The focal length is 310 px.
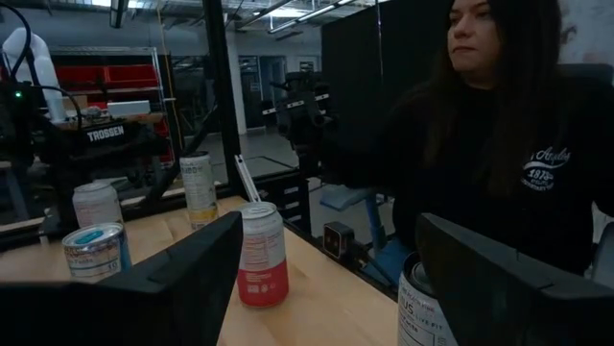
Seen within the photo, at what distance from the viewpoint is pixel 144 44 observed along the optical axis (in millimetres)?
4284

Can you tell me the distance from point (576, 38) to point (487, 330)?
2.392 m

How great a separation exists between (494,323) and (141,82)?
4.428m

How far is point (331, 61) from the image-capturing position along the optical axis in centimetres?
321.6

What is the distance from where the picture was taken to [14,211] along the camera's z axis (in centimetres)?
255.6

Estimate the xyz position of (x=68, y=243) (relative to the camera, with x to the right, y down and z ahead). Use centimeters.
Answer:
(-23.3, 6.5, 29.8)

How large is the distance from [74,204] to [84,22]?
15.946 feet

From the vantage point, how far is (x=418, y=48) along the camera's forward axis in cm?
234.1

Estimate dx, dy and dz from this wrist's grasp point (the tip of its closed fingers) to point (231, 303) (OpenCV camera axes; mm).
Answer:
(-111, 147, 294)

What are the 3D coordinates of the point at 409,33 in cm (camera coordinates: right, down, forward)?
(78.1, -111.2, 240.5)

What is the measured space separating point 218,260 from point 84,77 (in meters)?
4.472

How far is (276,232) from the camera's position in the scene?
373mm

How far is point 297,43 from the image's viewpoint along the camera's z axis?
474.2cm

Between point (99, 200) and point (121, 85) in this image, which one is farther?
point (121, 85)

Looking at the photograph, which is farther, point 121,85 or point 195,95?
point 195,95

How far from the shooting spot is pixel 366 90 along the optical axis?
9.248ft

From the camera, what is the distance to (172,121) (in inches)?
151.36

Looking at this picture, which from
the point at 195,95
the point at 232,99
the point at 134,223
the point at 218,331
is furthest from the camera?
the point at 195,95

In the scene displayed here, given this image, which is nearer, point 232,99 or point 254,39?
point 232,99

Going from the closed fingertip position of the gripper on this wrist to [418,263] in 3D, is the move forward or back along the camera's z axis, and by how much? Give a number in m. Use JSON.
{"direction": "forward", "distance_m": 0.074}

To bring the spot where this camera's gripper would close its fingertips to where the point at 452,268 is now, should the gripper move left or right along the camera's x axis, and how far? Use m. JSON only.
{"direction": "right", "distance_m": 0.030}

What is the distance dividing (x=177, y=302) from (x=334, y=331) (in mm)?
327

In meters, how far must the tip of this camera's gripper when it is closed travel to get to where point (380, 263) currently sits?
0.380

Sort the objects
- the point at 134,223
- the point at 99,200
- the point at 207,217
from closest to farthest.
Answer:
the point at 99,200
the point at 207,217
the point at 134,223

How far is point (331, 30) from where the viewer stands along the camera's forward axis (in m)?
3.190

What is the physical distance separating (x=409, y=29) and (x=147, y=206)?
2.369 m

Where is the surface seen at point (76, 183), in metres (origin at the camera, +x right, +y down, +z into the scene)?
(-0.479, 0.014, 0.632)
